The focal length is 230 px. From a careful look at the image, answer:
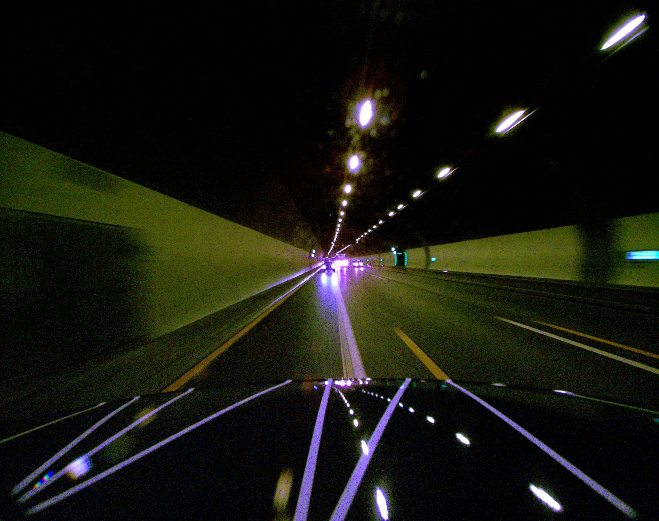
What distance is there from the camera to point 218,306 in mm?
7223

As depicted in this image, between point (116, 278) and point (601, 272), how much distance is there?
1821cm

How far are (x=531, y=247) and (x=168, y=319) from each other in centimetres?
1963

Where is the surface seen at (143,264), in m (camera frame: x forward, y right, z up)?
(4.66, -3.76, -0.04)

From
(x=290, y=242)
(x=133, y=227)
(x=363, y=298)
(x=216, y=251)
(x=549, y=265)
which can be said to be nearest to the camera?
(x=133, y=227)

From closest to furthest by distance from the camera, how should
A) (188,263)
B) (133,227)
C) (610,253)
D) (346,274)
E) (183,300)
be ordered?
(133,227), (183,300), (188,263), (610,253), (346,274)

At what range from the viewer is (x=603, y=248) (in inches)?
439

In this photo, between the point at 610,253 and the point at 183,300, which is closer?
the point at 183,300

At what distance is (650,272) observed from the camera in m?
9.41

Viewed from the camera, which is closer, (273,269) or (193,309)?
(193,309)

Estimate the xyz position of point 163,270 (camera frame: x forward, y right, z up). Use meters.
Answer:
(5.18, -3.75, -0.16)

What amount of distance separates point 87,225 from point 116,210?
0.54 m

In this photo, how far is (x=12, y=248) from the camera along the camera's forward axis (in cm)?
273

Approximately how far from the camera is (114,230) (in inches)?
159

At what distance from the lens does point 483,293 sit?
9.50 m

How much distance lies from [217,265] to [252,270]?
3328 mm

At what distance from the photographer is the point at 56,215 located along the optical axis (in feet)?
10.4

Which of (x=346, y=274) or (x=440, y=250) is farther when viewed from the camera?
(x=440, y=250)

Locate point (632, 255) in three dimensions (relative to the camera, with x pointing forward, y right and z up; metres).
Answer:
(10.04, 13.08, 0.33)

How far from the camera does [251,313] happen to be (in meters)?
7.39

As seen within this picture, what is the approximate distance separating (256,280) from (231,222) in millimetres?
3663

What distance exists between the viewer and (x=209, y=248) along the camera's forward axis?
7193mm

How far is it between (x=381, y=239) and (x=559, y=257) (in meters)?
37.8
